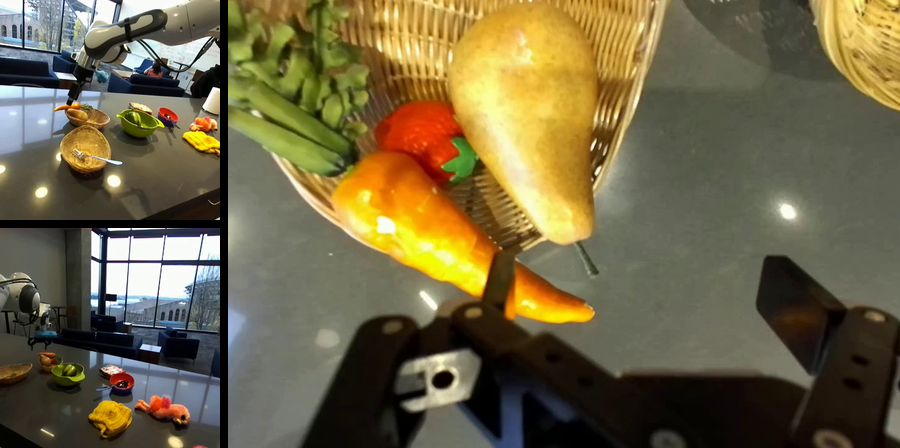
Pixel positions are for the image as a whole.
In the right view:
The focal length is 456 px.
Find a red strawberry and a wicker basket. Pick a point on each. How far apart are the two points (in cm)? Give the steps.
Red strawberry: at (415, 134), depth: about 20.6 cm
Wicker basket: at (406, 37), depth: about 22.0 cm
Difference in the image plane: about 5.0 cm
Depth difference = 22.0 - 20.6 = 1.4 cm
Total distance = sqrt(difference in the image plane^2 + depth difference^2) = sqrt(5.0^2 + 1.4^2) = 5.2 cm
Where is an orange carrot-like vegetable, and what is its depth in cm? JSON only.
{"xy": [419, 230], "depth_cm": 18.5}
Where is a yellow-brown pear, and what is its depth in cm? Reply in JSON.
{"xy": [530, 112], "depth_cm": 17.4}
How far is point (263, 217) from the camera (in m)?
0.27
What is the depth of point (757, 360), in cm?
39.5
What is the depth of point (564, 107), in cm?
17.7
